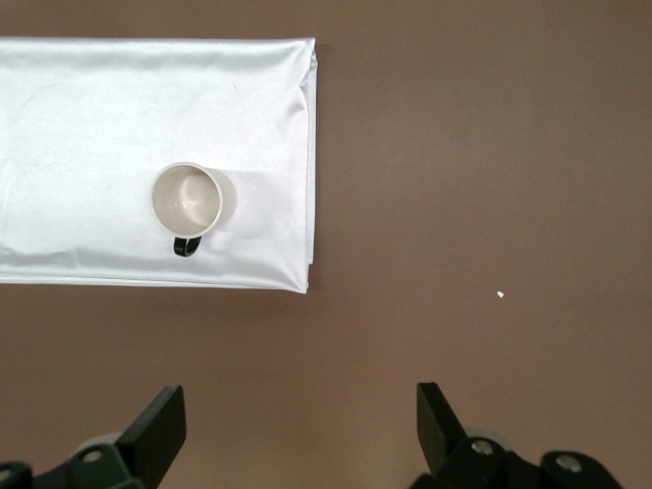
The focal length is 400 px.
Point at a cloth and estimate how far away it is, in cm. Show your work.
Position in the image: (100, 112)
Endpoints: (157, 286), (158, 40)
Size in pixels = √((158 − 157)² + (286 − 40)²) = 246 px
Physical size ≈ 34.8 cm
Distance from the camera = focal length × physical size ÷ size in pixels = 400 × 34.8 ÷ 246 = 56.6 cm
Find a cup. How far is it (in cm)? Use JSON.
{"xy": [194, 196], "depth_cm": 57.2}
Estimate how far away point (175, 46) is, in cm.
54.2
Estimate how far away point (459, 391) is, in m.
0.60
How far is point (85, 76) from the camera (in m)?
0.55
